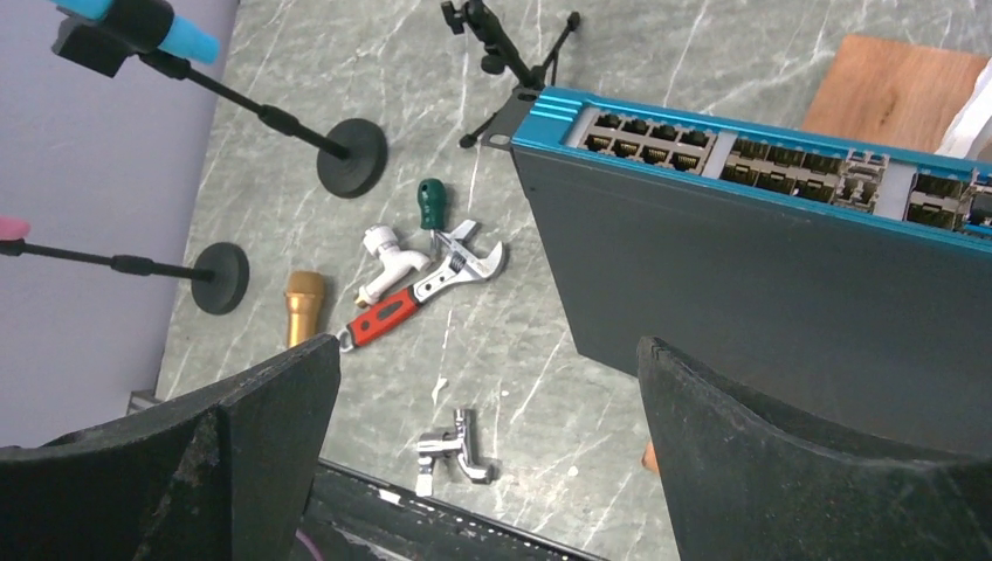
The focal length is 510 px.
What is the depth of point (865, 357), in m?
0.261
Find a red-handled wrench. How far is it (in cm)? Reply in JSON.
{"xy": [463, 269], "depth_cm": 58.1}
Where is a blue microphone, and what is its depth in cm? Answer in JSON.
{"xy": [187, 43], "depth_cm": 41.7}
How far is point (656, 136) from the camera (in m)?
0.242
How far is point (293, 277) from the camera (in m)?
0.647
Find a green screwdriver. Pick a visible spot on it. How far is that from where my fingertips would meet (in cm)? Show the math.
Where the fingertips would meet: pixel (485, 342), depth ≈ 14.9 cm
Green screwdriver: pixel (432, 193), depth ≈ 59.5 cm
Ahead = object depth - fingertip depth = 59.5 - 14.9 = 44.6 cm
Right of the fingertips ≈ -8.0 cm
Down from the fingertips ≈ -11.8 cm
Straight-line distance = sqrt(ahead^2 + right^2 + down^2) = sqrt(44.6^2 + (-8.0)^2 + (-11.8)^2) = 46.8 cm
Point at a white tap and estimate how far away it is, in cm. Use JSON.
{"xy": [380, 242], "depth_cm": 61.2}
